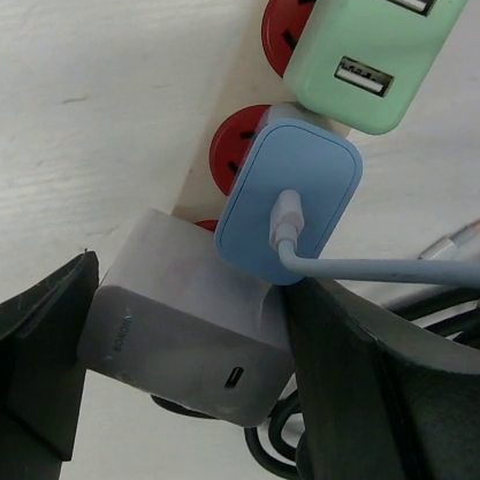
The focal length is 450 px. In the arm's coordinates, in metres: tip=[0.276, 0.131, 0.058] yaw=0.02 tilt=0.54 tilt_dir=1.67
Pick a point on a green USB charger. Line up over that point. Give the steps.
Green USB charger: at (381, 25)
Where the gripper would land: (190, 265)
Error right in the picture ≈ 0.046 m
Error up in the picture ≈ 0.072 m
Picture right, in the arm's axes = (cos(yaw), sin(yaw)) = (cos(0.02), sin(0.02)) = (1.000, 0.020)
Picture up, in the arm's axes = (-sin(yaw), cos(yaw)) = (-0.020, 1.000)
Move = error right · picture right + error up · picture up = 0.046 · (1.000, 0.020) + 0.072 · (-0.020, 1.000) = (0.045, 0.073) m
Goal = tip + move = (0.276, 0.131) + (0.045, 0.073) = (0.321, 0.204) m
Length of the move = √(0.045² + 0.073²) = 0.086 m
Lined up already (within 0.02 m)? 0.086 ≥ 0.02, so no
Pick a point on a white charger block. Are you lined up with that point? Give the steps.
White charger block: at (185, 348)
Where the gripper would land: (190, 265)
Error right in the picture ≈ 0.001 m
Error up in the picture ≈ -0.005 m
Picture right, in the arm's axes = (cos(yaw), sin(yaw)) = (cos(0.02), sin(0.02)) = (1.000, 0.020)
Picture up, in the arm's axes = (-sin(yaw), cos(yaw)) = (-0.020, 1.000)
Move = error right · picture right + error up · picture up = 0.001 · (1.000, 0.020) + (-0.005) · (-0.020, 1.000) = (0.001, -0.005) m
Goal = tip + move = (0.276, 0.131) + (0.001, -0.005) = (0.277, 0.126) m
Length of the move = √(0.001² + (-0.005)²) = 0.005 m
Lined up (within 0.02 m)? 0.005 < 0.02, so yes
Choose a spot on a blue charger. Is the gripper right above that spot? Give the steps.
Blue charger: at (310, 160)
Where the gripper would land: (190, 265)
Error right in the picture ≈ 0.031 m
Error up in the picture ≈ 0.041 m
Picture right, in the arm's axes = (cos(yaw), sin(yaw)) = (cos(0.02), sin(0.02)) = (1.000, 0.020)
Picture up, in the arm's axes = (-sin(yaw), cos(yaw)) = (-0.020, 1.000)
Move = error right · picture right + error up · picture up = 0.031 · (1.000, 0.020) + 0.041 · (-0.020, 1.000) = (0.030, 0.042) m
Goal = tip + move = (0.276, 0.131) + (0.030, 0.042) = (0.306, 0.173) m
Length of the move = √(0.030² + 0.042²) = 0.052 m
Lined up (within 0.02 m)? 0.052 ≥ 0.02, so no
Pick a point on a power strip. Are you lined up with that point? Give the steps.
Power strip: at (261, 89)
Where the gripper would land: (190, 265)
Error right in the picture ≈ 0.025 m
Error up in the picture ≈ 0.053 m
Picture right, in the arm's axes = (cos(yaw), sin(yaw)) = (cos(0.02), sin(0.02)) = (1.000, 0.020)
Picture up, in the arm's axes = (-sin(yaw), cos(yaw)) = (-0.020, 1.000)
Move = error right · picture right + error up · picture up = 0.025 · (1.000, 0.020) + 0.053 · (-0.020, 1.000) = (0.024, 0.053) m
Goal = tip + move = (0.276, 0.131) + (0.024, 0.053) = (0.300, 0.184) m
Length of the move = √(0.024² + 0.053²) = 0.058 m
Lined up (within 0.02 m)? 0.058 ≥ 0.02, so no
